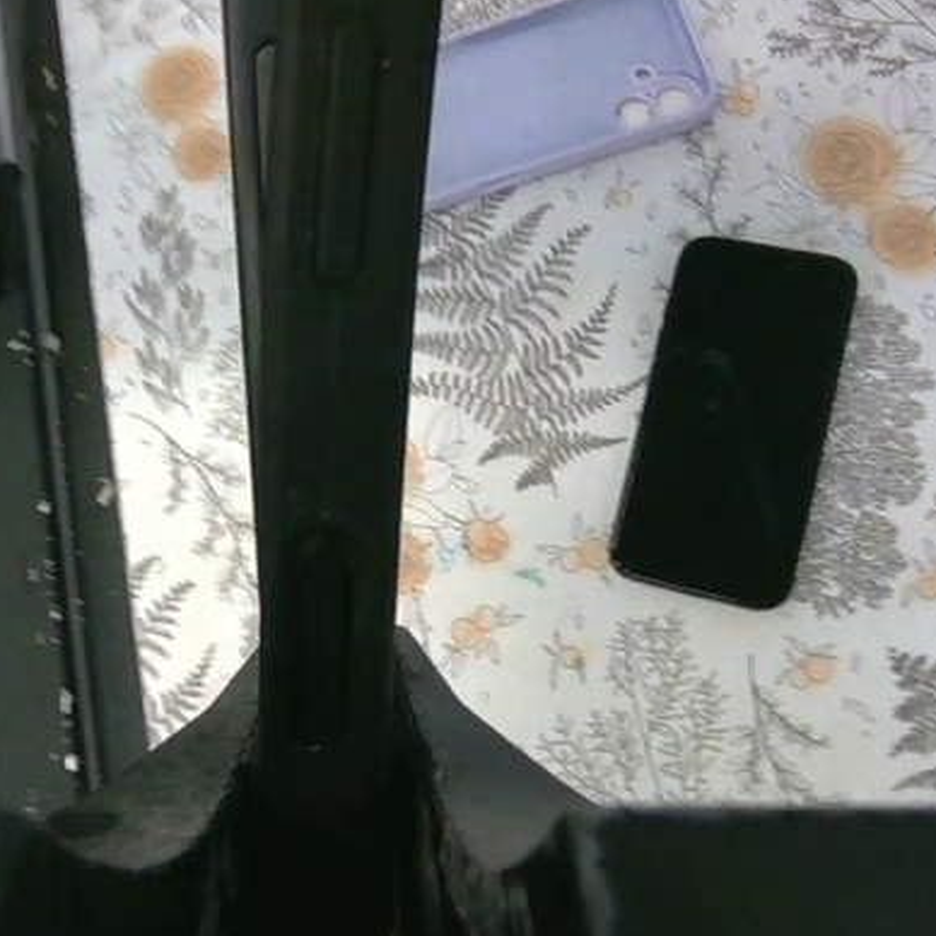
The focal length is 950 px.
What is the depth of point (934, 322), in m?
0.38
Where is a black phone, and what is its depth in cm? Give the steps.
Location: (756, 326)
Opposite edges: (696, 593), (772, 246)
Span in the image = sqrt((772 - 696)^2 + (593 - 246)^2) = 355 px
Actual span: about 14.6 cm
Depth = focal length * actual span / span in the image = 950 * 14.6 / 355 = 39.1 cm
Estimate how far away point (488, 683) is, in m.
0.38
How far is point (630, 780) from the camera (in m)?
0.37
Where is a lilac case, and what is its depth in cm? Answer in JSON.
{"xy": [546, 88], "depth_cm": 41.8}
